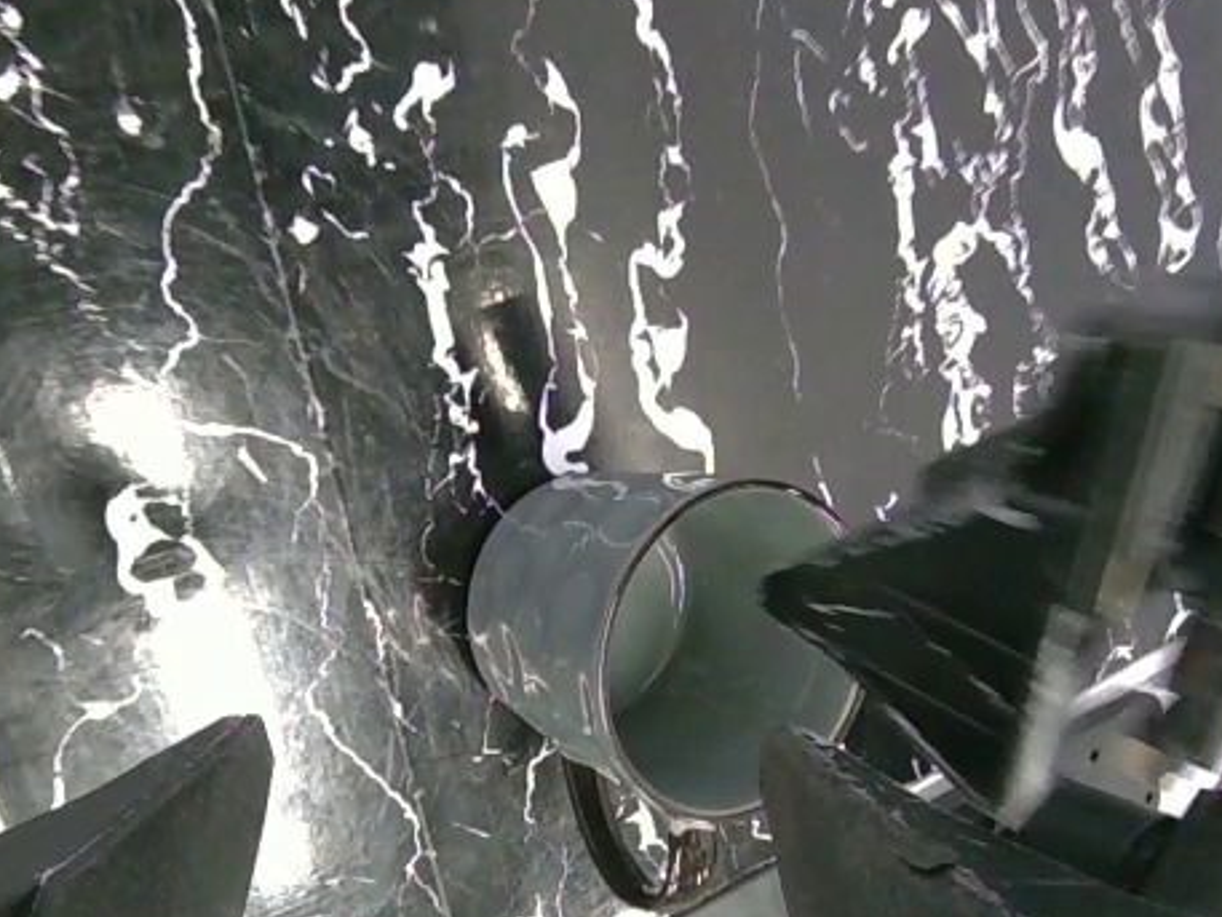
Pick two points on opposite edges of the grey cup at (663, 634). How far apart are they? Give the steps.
True span ≈ 8.7 cm
Endpoints: (663, 477), (663, 811)
Span in the image = 811 − 477 = 334 px
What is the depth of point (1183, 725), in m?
0.186
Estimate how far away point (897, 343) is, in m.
0.389
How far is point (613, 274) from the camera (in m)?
0.328
